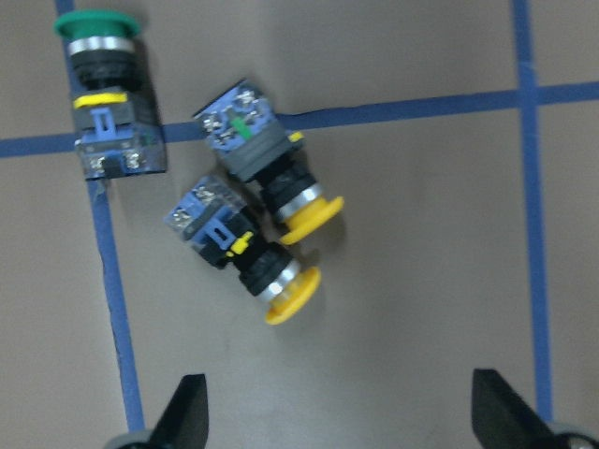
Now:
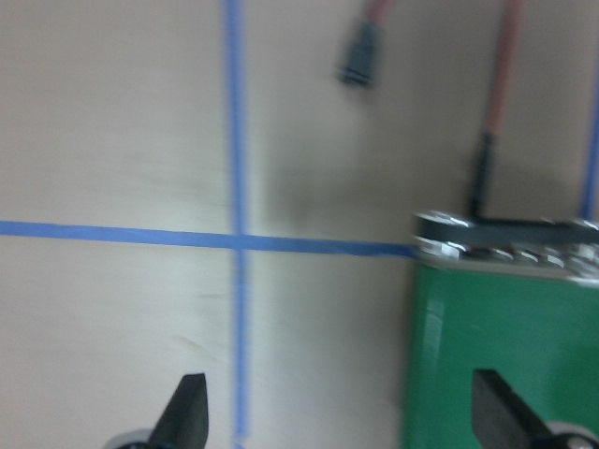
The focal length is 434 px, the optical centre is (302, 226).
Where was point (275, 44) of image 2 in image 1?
[580, 290]
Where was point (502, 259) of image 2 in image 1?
out of view
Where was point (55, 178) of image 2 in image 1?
out of view
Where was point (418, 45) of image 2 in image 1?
out of view
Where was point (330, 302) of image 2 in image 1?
out of view
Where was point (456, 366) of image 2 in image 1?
out of view
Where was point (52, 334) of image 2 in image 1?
out of view
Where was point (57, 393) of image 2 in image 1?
out of view
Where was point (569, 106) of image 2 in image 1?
out of view
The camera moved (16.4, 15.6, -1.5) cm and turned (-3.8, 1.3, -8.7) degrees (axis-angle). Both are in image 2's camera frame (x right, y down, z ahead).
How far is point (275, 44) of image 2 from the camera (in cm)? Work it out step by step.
In image 1: (580, 290)
Lens distortion: small
Corrected for the turn = (580, 290) rotated by (3.8, -1.3, 8.7) degrees = (553, 300)
Shift in x = 553 - 275 = 278 px
Pixels from centre = 553 - 302 = 251 px
Depth = (focal length × move right - pixels from centre × move ahead) / shift = (434 × 16.4 - 251 × (-1.5)) / 278 = (7117.6 - (-376.5)) / 278 = 7494.1 / 278 = 27.0 cm
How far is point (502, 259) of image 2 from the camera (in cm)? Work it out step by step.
In image 1: out of view, so can't triangulate
Depth ≈ 23.4 cm
